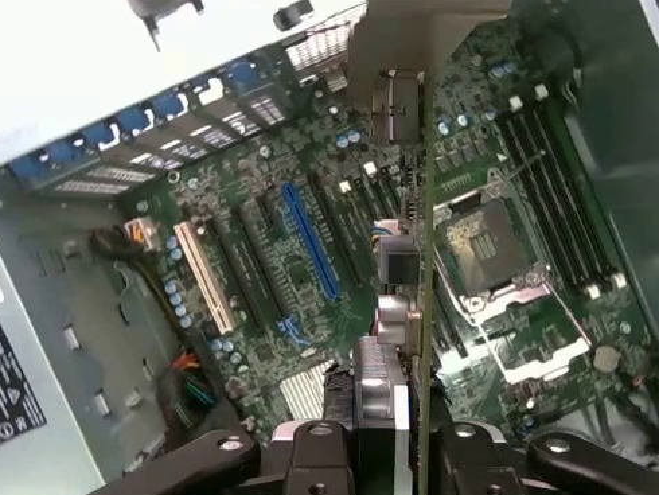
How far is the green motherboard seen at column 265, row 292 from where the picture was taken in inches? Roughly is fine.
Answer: 16 in
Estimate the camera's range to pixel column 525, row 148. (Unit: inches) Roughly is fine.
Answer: 15 in
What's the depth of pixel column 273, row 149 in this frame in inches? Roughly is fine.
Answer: 15 in
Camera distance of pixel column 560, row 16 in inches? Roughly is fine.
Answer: 13 in
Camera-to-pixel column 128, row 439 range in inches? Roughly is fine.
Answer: 12 in
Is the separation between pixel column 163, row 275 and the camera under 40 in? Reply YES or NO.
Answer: YES
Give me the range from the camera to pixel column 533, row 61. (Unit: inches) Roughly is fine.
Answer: 15 in
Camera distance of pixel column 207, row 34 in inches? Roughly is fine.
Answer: 9 in
